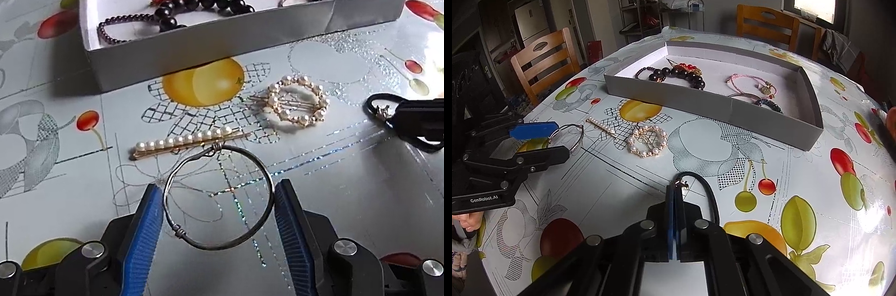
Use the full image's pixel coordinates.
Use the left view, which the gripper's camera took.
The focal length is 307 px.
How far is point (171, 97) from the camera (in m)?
0.20
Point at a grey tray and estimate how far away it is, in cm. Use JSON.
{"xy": [364, 14], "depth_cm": 24.1}
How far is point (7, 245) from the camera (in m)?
0.13
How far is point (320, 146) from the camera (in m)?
0.17
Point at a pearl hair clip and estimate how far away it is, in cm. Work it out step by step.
Pixel: (188, 141)
Endpoints: (131, 152), (242, 130)
Apparent span = √((242 - 131)² + (152 - 130)²) = 113 px
Real span ≈ 6.6 cm
Depth = focal length × real span / apparent span = 307 × 6.6 / 113 = 17.9 cm
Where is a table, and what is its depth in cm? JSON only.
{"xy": [22, 96], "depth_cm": 21.1}
